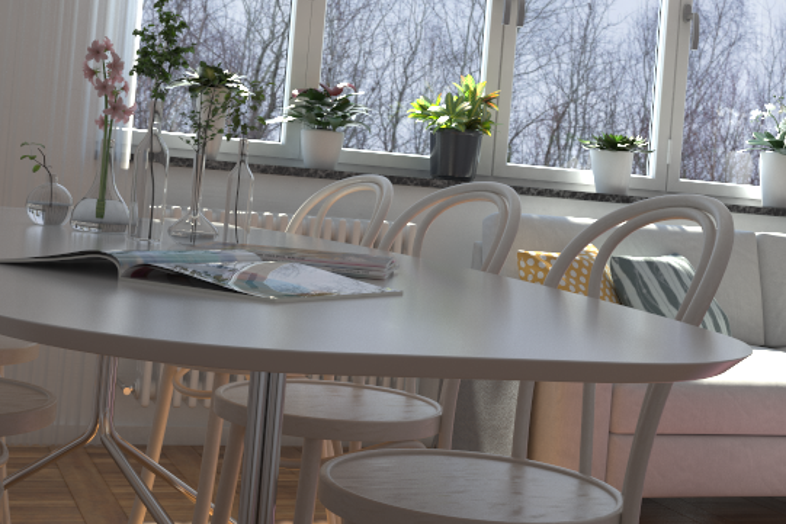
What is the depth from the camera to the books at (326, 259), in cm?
180.1
